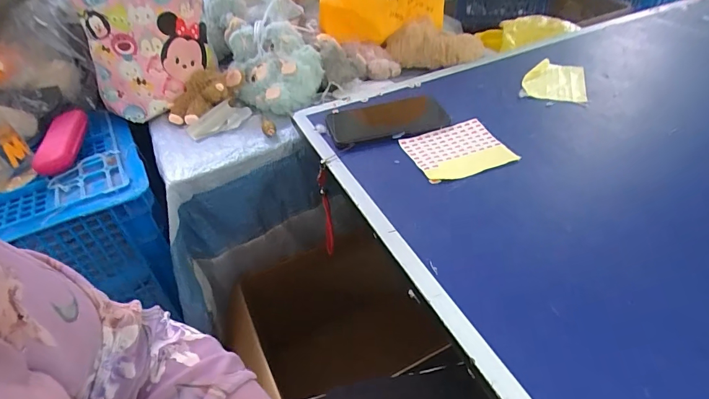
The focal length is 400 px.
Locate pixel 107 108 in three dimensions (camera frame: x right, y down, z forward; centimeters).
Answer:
(-41.1, -15.1, 66.7)

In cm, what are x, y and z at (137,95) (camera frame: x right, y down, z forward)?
(-34.1, -16.3, 63.0)

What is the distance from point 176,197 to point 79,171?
142 millimetres

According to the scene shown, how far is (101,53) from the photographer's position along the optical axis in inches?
23.24

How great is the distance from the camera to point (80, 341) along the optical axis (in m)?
0.257

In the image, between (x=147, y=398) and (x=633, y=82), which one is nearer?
(x=147, y=398)

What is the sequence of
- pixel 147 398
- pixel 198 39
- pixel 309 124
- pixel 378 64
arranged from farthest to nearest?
pixel 378 64
pixel 198 39
pixel 309 124
pixel 147 398

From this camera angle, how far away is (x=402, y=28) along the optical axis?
0.765 metres

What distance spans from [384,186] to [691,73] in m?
0.567

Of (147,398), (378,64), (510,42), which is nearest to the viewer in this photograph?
(147,398)

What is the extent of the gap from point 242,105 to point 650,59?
0.704m

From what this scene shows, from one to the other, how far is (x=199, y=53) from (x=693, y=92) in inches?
30.43

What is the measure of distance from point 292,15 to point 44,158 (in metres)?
0.467

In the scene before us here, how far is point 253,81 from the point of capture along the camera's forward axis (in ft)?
2.169

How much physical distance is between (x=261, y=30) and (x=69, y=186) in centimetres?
40.0

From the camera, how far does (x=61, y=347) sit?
0.780 feet

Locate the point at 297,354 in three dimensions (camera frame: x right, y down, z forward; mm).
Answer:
(-150, 410, 1059)

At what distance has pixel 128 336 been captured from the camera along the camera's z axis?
0.301 metres

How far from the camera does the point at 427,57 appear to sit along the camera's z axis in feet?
2.424

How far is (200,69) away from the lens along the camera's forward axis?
0.651 meters

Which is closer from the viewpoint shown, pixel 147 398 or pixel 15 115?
pixel 147 398

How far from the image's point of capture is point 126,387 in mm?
298

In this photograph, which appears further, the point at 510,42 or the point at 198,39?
the point at 510,42
